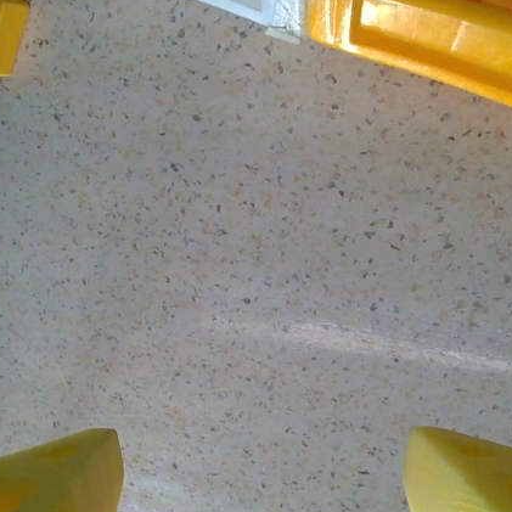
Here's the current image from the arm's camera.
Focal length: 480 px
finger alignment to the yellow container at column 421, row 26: Right by 46 mm, then up by 76 mm
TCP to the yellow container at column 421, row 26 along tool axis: 84 mm
